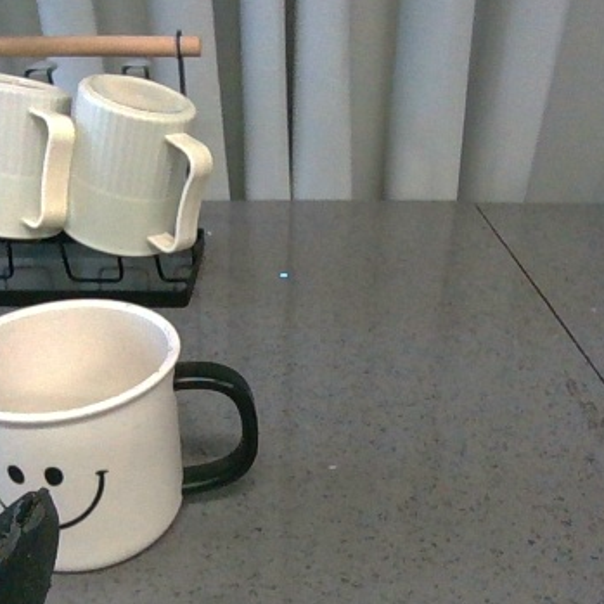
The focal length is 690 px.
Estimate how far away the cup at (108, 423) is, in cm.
31.0
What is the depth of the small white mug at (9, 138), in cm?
44.1
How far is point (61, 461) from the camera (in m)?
0.254
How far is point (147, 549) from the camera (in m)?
0.305
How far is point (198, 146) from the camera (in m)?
0.426
